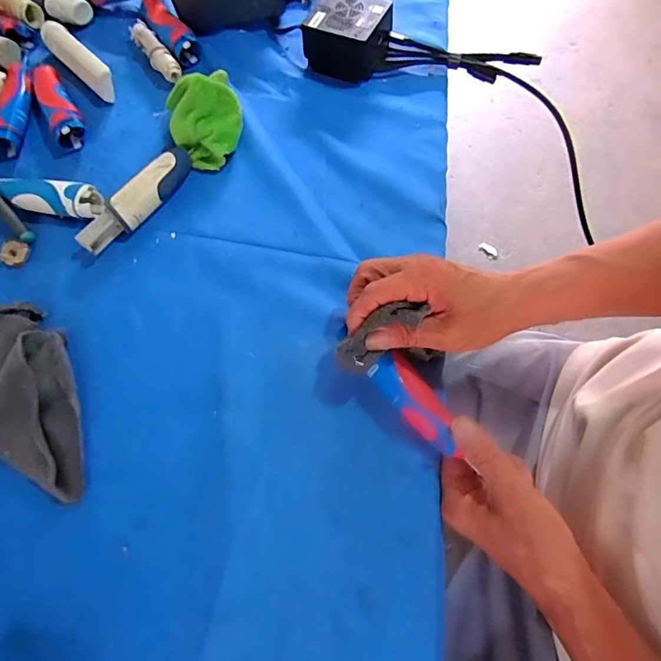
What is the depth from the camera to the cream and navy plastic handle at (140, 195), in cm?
41.9
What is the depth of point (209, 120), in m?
0.40
